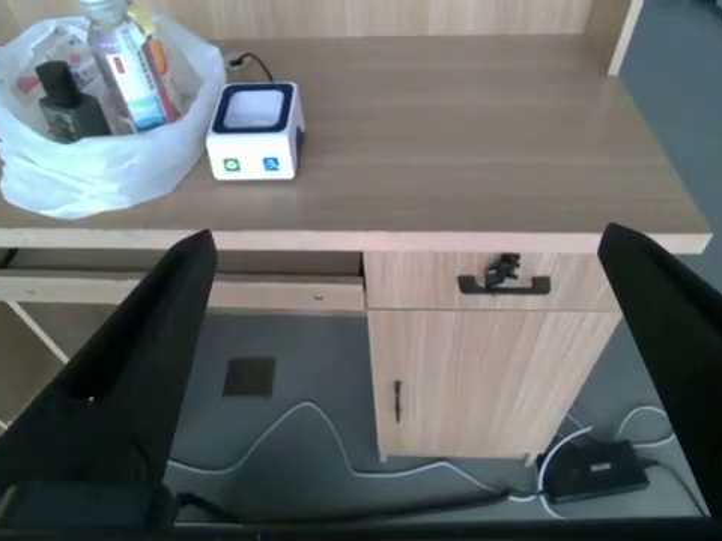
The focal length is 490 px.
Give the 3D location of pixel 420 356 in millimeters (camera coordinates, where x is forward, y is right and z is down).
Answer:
(700, 84, 124)

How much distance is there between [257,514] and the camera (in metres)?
1.005

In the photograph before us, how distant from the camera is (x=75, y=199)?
20.34 inches

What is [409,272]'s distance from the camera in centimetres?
55.8

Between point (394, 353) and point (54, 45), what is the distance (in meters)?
0.609

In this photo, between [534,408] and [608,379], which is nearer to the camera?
[534,408]

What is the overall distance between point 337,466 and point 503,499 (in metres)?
0.352

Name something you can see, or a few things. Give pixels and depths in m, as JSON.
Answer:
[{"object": "cupboard door", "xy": [467, 376], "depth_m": 0.739}, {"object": "black handle", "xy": [501, 278], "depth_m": 0.542}]

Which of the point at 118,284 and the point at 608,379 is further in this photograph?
the point at 608,379

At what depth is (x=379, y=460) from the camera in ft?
3.441

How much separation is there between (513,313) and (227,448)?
2.457 ft

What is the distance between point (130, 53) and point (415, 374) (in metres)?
0.554

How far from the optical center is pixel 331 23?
0.793 m

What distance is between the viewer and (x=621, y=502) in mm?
1013

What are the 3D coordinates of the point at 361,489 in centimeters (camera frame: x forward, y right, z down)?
(101.4, 0.0, 45.6)

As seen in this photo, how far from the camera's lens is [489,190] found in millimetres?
538

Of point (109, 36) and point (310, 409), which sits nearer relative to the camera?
point (109, 36)

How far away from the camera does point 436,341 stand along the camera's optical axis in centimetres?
66.7
